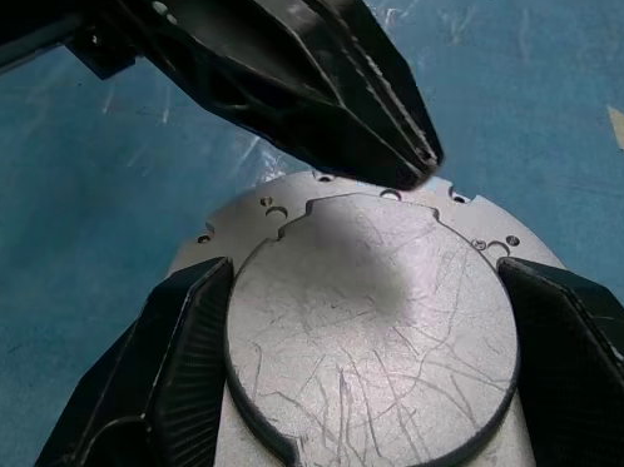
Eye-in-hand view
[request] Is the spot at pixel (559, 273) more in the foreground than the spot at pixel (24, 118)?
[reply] yes
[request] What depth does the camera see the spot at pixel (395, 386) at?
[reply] Maybe 3.1 inches.
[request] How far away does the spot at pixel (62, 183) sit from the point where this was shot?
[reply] I'd say 6.4 inches.
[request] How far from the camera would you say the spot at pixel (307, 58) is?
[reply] It's roughly 2.9 inches from the lens.
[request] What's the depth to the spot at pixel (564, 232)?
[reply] About 6.8 inches from the camera.
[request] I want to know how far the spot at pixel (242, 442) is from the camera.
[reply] Looks like 3.1 inches.
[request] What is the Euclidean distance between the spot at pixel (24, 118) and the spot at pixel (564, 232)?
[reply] About 7.8 inches.
